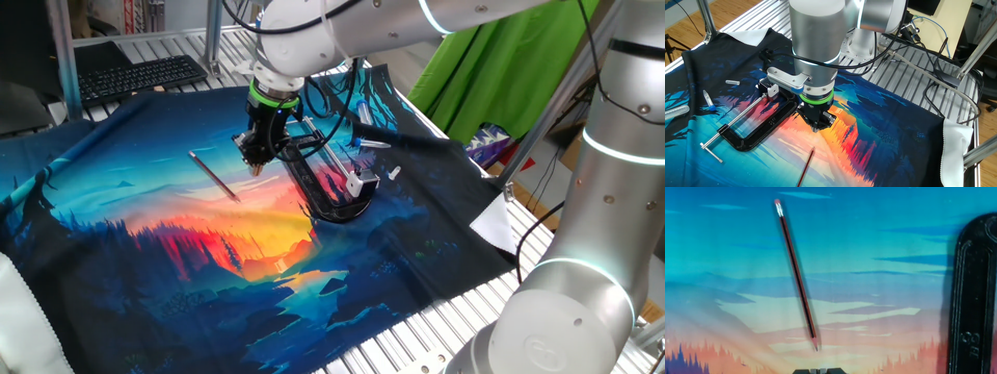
I need to know: is the pencil at column 796, row 273 over 200 millimetres from the camera?
Options: No | Yes
Yes

what is distance of pixel column 954, row 363 to the camera
Options: 365 millimetres | 555 millimetres
365 millimetres

Please report the distance between the lens and pixel column 840, row 244.
Options: 380 millimetres | 56 millimetres | 106 millimetres | 201 millimetres
380 millimetres

